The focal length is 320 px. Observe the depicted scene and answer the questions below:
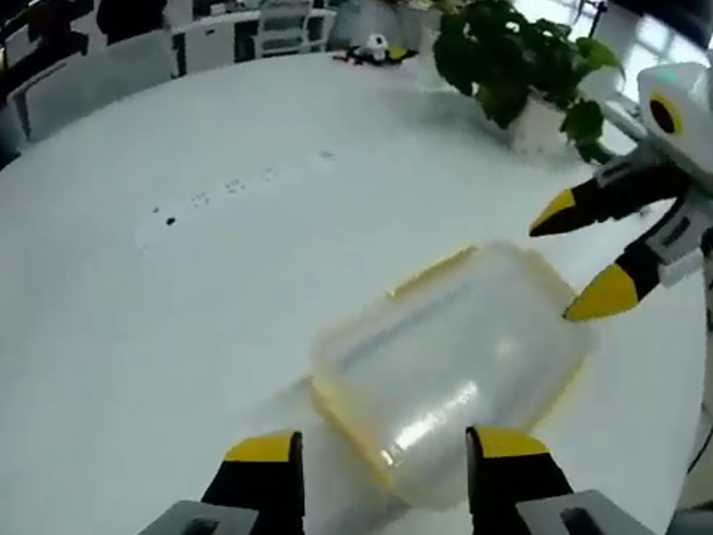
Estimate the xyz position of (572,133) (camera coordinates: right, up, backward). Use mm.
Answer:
(391, 259, -445)

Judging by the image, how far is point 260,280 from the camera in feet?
0.84

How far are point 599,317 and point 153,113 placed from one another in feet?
2.34

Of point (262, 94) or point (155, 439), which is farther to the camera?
point (262, 94)

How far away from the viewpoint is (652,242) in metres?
0.12

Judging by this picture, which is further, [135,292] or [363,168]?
[363,168]

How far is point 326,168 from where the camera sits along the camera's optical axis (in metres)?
0.37

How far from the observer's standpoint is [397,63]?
0.76m

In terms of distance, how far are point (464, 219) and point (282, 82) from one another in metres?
0.51

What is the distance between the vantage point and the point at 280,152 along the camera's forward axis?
0.38 meters

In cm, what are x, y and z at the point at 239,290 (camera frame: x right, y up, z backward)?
(-9.6, -1.8, -24.6)

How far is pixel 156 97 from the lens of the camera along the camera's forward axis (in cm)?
53.2

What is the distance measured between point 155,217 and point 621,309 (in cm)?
40.8

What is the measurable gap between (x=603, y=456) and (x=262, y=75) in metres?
0.87

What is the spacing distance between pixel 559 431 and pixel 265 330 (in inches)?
9.76

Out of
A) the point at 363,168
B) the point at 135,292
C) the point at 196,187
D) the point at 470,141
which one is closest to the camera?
the point at 135,292

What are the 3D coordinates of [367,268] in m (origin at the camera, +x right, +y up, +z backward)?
(0.010, -0.001, -0.276)

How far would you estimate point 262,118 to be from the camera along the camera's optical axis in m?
0.45

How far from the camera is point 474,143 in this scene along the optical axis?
0.48 metres

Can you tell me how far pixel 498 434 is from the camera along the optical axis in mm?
89

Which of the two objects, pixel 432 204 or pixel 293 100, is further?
pixel 293 100

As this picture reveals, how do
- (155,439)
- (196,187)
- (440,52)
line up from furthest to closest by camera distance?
(440,52) > (196,187) > (155,439)

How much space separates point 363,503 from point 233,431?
0.10 meters
